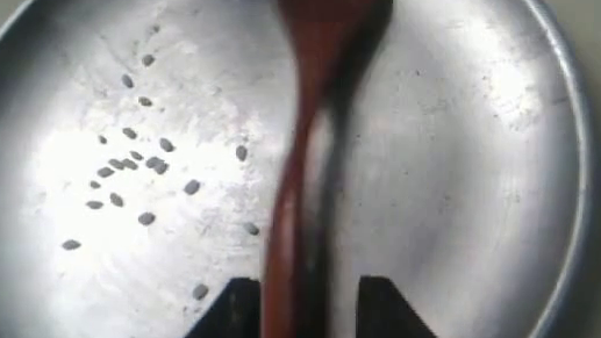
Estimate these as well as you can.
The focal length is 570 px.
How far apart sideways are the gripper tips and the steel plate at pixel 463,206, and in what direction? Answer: Something like 1.8 in to the right.
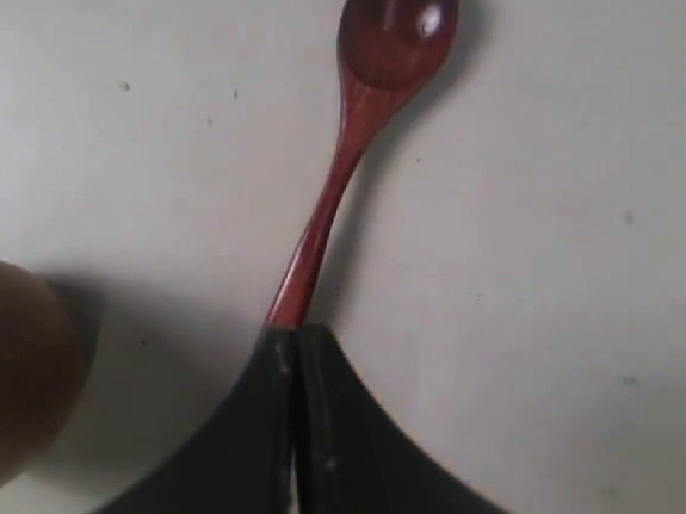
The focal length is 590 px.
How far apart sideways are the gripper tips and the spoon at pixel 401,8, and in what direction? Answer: Something like 1.4 in to the right.
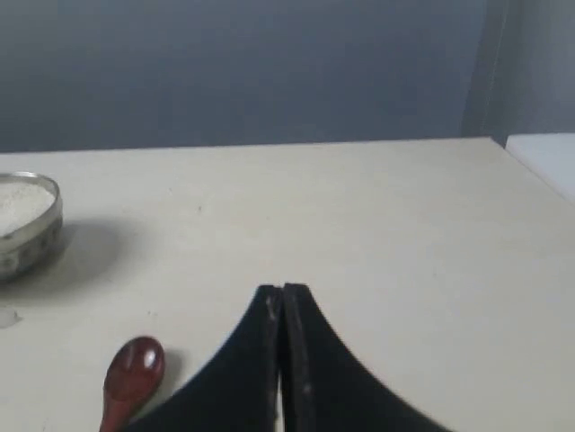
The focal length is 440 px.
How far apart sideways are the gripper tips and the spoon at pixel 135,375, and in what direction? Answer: Something like 4.1 in to the left.
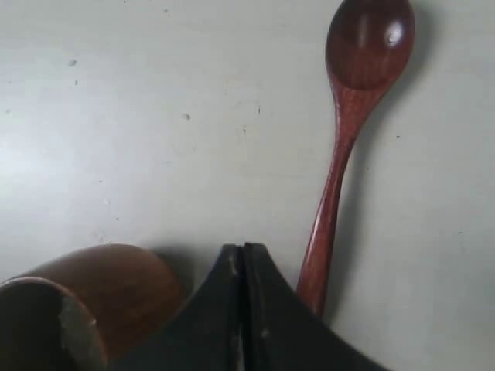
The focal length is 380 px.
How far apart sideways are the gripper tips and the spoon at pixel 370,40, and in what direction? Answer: Something like 2.4 in to the right.
